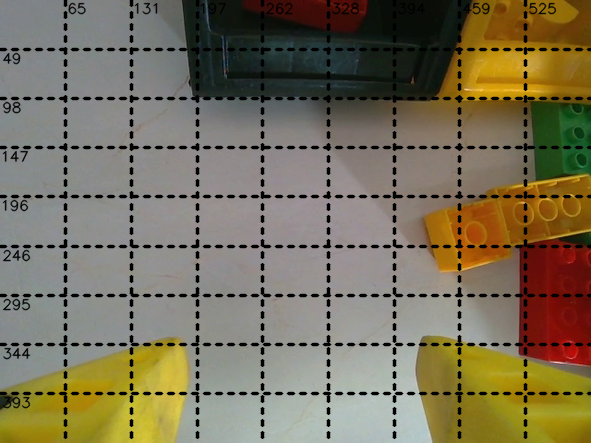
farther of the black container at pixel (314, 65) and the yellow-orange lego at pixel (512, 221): yellow-orange lego
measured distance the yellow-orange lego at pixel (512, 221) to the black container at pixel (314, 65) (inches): 5.1
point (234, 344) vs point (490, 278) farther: point (490, 278)
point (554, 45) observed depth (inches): 7.2
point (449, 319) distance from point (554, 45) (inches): 5.9
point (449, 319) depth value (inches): 7.7
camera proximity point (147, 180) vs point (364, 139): point (147, 180)
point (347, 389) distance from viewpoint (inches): 7.0
